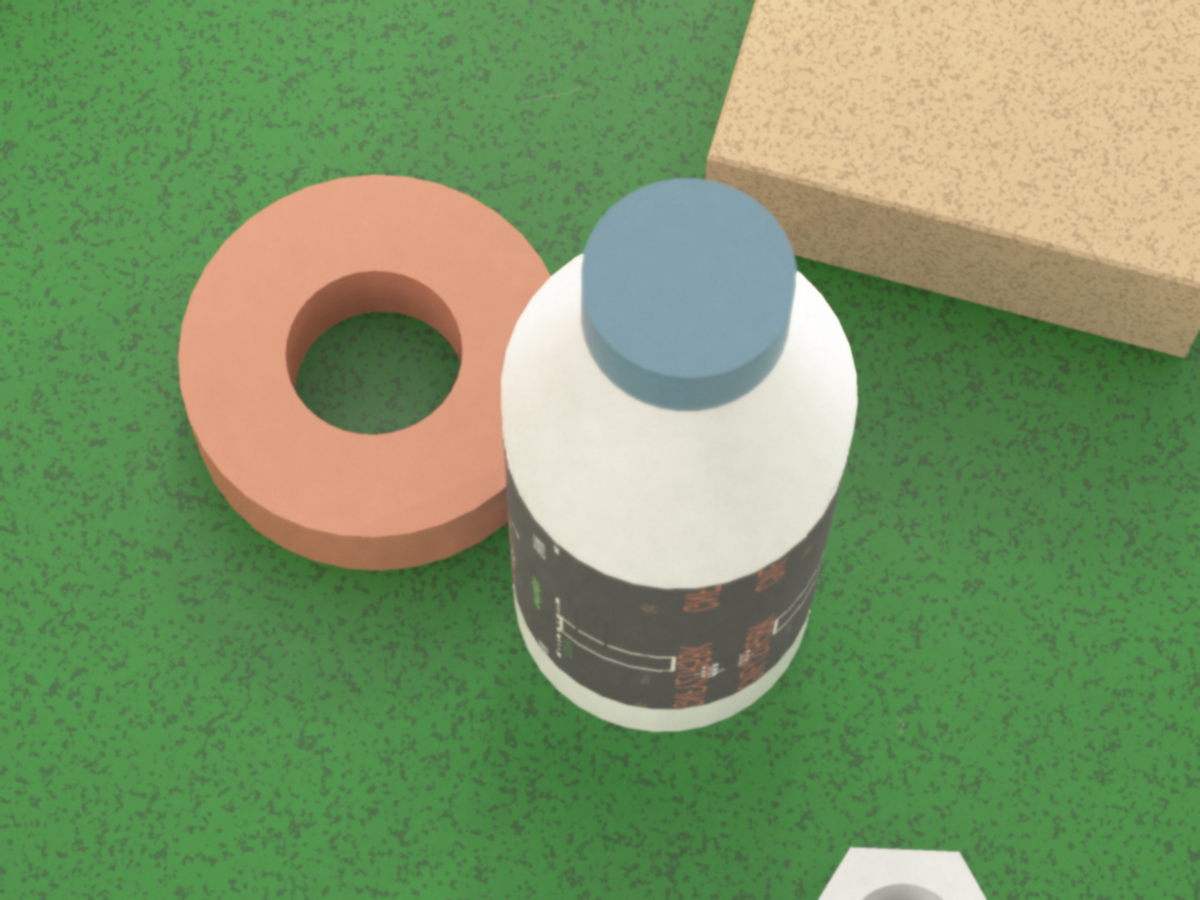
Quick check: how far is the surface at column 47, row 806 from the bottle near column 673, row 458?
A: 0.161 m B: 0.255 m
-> A
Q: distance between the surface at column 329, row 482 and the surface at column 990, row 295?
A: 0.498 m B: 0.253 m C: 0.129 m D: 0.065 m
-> C
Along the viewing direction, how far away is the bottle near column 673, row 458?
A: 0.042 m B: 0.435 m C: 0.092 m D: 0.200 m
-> B
